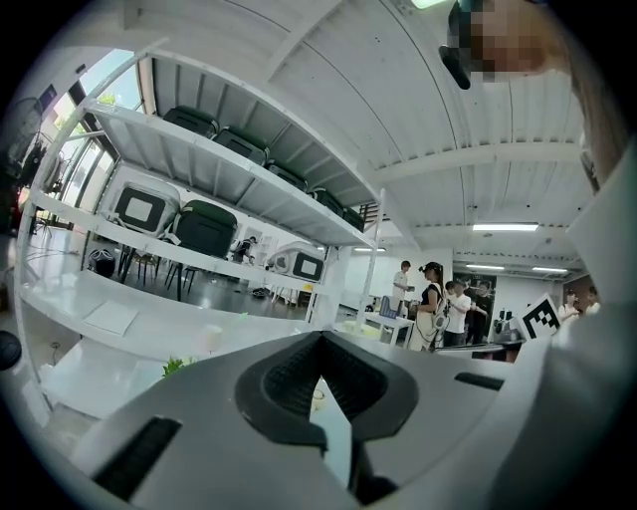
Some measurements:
[request] Given the spot at [386, 175] and the spot at [404, 189], return the one farther from the camera.
[reply] The spot at [404, 189]
[request] How far from the camera would you say the spot at [264, 301] is?
[reply] 10.9 ft
[request] Judging from the image, how far is the spot at [386, 175] from the spot at [404, 189]?
[reply] 2.1 ft
[request] Any idea how far the spot at [379, 212] is from the spot at [440, 251]?
[reply] 13.2 ft
[request] Let me know the depth of the spot at [428, 193].
[reply] 7.3 ft
[request] What's the distance from my viewpoint to the spot at [379, 212]?
[reply] 4.1 ft
[request] The spot at [440, 251] vs the spot at [372, 156]: is the first one farther from the camera? Answer yes or no.
[reply] Yes
